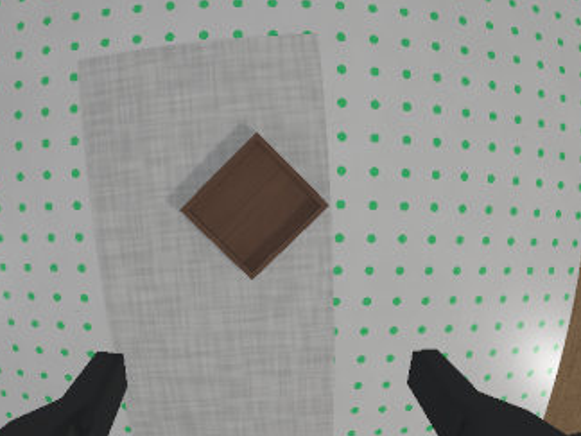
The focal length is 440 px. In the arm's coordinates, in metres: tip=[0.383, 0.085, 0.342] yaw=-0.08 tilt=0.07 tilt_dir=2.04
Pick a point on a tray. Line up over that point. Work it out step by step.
Tray: pixel (253, 207)
Where the gripper would land: (259, 213)
Offset right in the image ≈ -0.005 m
Offset up in the image ≈ 0.005 m
Image right, in the arm's axes = (cos(yaw), sin(yaw)) = (cos(-0.08), sin(-0.08)) = (0.997, -0.080)
Image up, in the arm's axes = (-sin(yaw), cos(yaw)) = (0.080, 0.997)
Move = offset right × image right + offset up × image up = -0.005 × (0.997, -0.080) + 0.005 × (0.080, 0.997) = (-0.005, 0.005) m
Target = tip + move = (0.383, 0.085) + (-0.005, 0.005) = (0.378, 0.090) m
Length of the move = √((-0.005)² + 0.005²) = 0.007 m
Lined up to begin with (within 0.02 m)? 0.007 < 0.02, so yes
